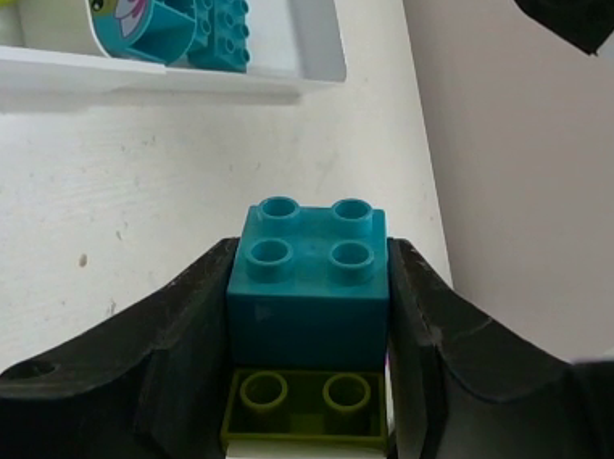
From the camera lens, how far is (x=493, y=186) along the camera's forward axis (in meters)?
0.788

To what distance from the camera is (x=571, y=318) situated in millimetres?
775

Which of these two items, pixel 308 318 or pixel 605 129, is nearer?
pixel 308 318

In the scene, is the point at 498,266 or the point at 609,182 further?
the point at 498,266

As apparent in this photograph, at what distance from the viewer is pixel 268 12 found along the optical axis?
44.8cm

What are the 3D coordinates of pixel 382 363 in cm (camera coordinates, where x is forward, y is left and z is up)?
(12.7, -1.5, -2.6)

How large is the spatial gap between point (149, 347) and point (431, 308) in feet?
0.140

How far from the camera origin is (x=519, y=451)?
0.159ft

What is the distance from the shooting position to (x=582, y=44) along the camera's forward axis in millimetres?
302

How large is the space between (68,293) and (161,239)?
0.064 m

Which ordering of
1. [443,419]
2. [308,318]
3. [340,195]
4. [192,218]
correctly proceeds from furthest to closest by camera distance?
[340,195]
[192,218]
[308,318]
[443,419]

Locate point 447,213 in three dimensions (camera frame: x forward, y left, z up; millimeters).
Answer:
(818, -184, 22)

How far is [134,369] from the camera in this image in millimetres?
75

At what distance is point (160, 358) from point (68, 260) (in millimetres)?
210

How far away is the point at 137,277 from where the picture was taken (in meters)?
0.309

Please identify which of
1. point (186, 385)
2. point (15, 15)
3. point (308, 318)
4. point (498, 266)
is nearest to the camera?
point (186, 385)

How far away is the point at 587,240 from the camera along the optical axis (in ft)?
2.467

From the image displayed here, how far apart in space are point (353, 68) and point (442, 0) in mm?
270

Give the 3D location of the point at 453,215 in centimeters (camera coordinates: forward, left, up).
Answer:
(81.5, -19.2, 1.9)

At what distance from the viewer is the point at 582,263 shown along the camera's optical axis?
75.8cm

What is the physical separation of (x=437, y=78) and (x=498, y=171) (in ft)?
0.471

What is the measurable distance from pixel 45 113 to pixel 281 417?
20.2 centimetres

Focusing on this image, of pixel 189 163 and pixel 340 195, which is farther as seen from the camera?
pixel 340 195
